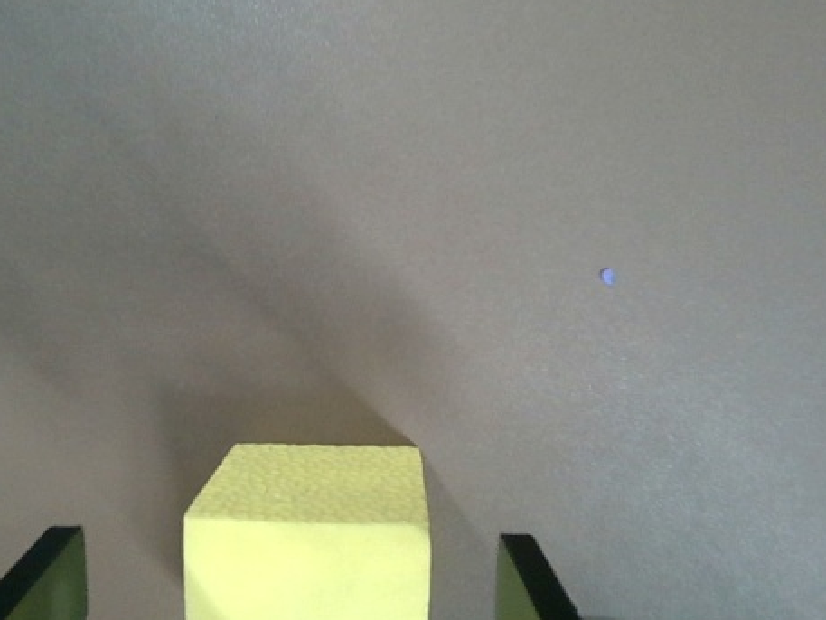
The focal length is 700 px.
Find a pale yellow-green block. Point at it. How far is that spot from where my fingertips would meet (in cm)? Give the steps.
Where the fingertips would meet: pixel (292, 569), depth ≈ 16.4 cm
Pale yellow-green block: pixel (304, 539), depth ≈ 16.5 cm
Forward = object depth − fingertip depth = 16.5 − 16.4 = 0.1 cm
Right of the fingertips ≈ 0.3 cm
Down from the fingertips ≈ -0.7 cm
Distance = √(forward² + right² + down²) = √(0.1² + 0.3² + (-0.7)²) = 0.8 cm
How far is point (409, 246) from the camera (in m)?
0.214
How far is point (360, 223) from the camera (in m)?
0.215
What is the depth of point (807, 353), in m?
0.208
